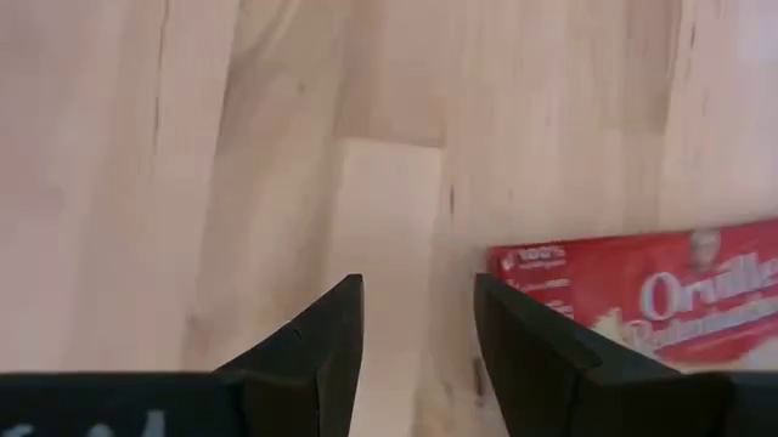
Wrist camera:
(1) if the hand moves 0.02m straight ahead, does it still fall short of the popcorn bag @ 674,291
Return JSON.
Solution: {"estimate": true}
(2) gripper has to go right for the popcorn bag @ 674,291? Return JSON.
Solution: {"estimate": true}
